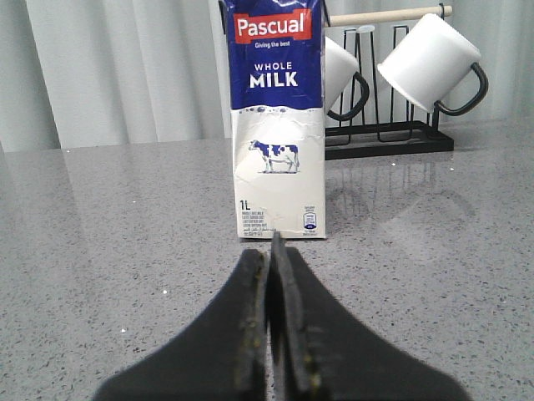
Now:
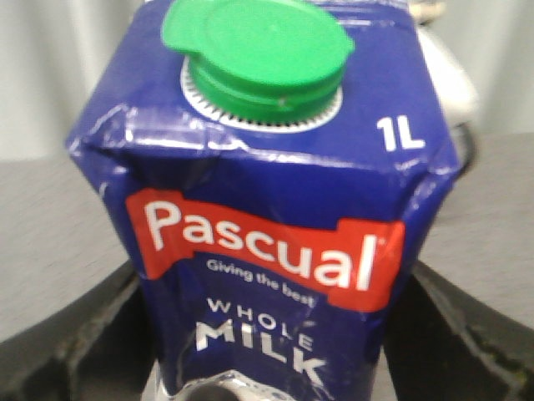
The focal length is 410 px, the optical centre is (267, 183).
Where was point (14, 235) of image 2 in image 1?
[184, 166]
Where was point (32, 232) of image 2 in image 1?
[195, 165]
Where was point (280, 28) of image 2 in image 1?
out of view
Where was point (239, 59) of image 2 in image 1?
out of view
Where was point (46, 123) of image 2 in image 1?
[193, 120]
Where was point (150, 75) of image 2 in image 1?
out of view
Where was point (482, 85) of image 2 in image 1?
[508, 78]
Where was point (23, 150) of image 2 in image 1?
[177, 140]
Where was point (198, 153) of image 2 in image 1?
out of view
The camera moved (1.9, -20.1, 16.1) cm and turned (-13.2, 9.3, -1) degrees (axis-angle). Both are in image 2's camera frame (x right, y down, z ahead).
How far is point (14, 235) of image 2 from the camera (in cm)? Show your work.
In image 1: (184, 166)
Lens distortion: small
Corrected for the turn = (184, 166) rotated by (13.2, -9.3, 1) degrees = (108, 63)
Parallax in y = 63 - 235 = -172 px
Pixels from centre = 63 - 183 = -120 px
Depth = (focal length * move down - pixels from centre * move ahead) / parallax = (410 * (-20.1) - (-120) * 16.1) / (-172) = (-8241 - (-1932)) / (-172) = -6309 / (-172) = 36.7 cm
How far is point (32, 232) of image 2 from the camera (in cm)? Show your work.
In image 1: (195, 165)
Lens distortion: small
Corrected for the turn = (195, 165) rotated by (13.2, -9.3, 1) degrees = (120, 62)
Parallax in y = 62 - 232 = -170 px
Pixels from centre = 62 - 183 = -121 px
Depth = (focal length * move down - pixels from centre * move ahead) / parallax = (410 * (-20.1) - (-121) * 16.1) / (-170) = (-8241 - (-1948.1)) / (-170) = -6292.9 / (-170) = 37.0 cm
